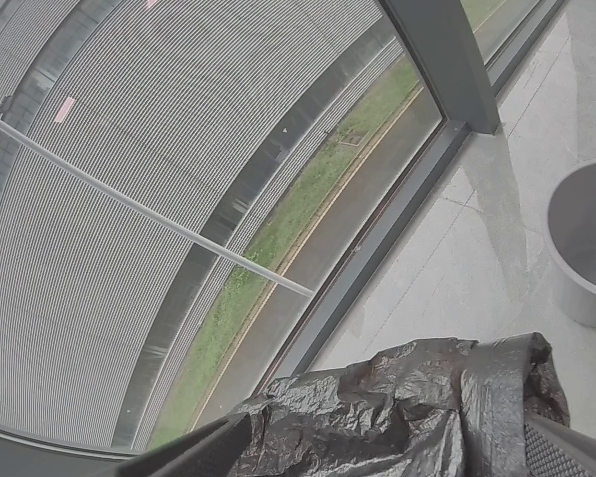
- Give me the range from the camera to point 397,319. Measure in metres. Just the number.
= 0.599
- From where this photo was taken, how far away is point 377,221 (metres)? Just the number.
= 0.735
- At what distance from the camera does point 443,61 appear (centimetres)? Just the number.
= 54.9
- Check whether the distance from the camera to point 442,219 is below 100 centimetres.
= yes
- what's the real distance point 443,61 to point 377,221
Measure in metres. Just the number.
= 0.457
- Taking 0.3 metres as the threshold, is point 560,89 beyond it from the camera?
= yes
